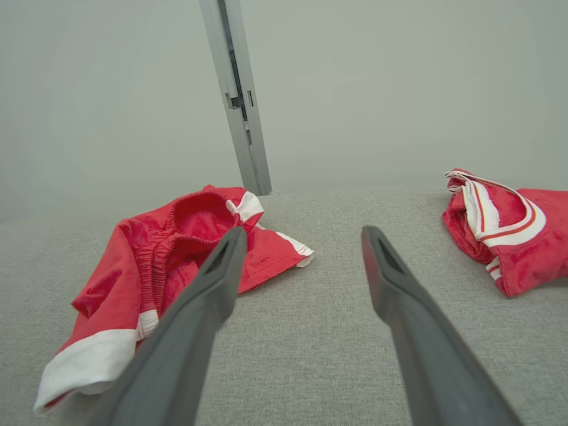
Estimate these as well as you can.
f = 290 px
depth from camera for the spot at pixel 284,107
roughly 68.5cm
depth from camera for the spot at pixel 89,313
roughly 23.1cm
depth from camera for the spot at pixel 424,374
roughly 6.0cm
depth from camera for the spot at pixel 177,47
roughly 64.4cm
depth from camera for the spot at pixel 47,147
roughly 80.0cm
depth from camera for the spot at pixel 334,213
roughly 39.4cm
